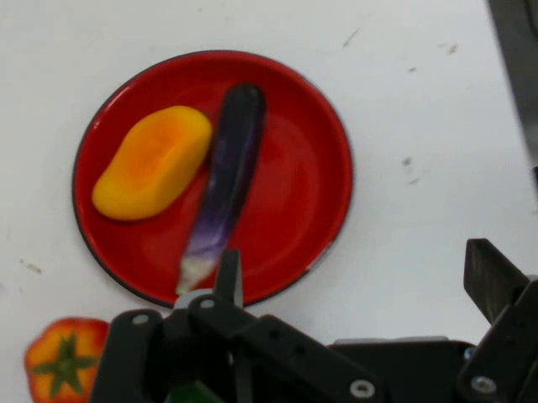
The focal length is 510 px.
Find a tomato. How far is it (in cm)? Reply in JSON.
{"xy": [65, 357], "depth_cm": 36.2}
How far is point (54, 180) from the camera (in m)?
0.469
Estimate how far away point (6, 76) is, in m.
0.517
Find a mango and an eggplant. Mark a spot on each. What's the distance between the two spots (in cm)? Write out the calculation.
Mango: at (151, 162), depth ≈ 41.5 cm
Eggplant: at (225, 185), depth ≈ 42.1 cm
Gap across the image ≈ 6.3 cm
Depth gap = 42.1 - 41.5 = 0.6 cm
Total distance = √(gap across the image² + depth gap²) = √(6.3² + 0.6²) = 6.3 cm
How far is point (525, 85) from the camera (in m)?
1.298
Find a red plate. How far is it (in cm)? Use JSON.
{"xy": [294, 192], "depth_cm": 44.7}
